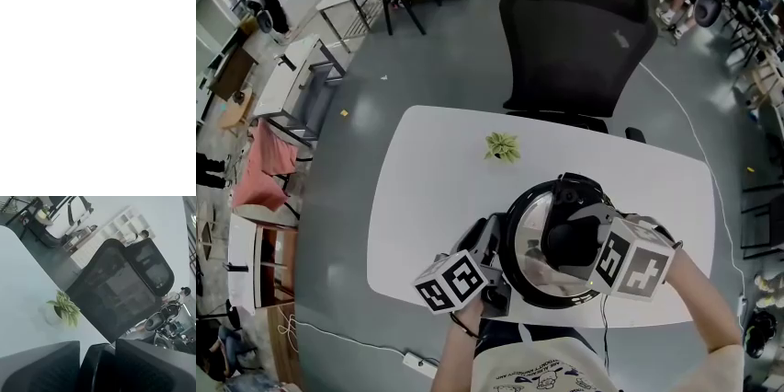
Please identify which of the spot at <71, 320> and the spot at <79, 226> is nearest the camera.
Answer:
The spot at <71, 320>
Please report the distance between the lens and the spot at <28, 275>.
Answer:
0.35 m
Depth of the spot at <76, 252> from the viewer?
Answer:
2.96 m
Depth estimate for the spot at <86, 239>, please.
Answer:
2.91 m
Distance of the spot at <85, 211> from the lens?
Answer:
2.05 m
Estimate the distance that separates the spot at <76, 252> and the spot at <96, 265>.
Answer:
2.48 m
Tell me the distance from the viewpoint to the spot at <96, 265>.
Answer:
0.67 m
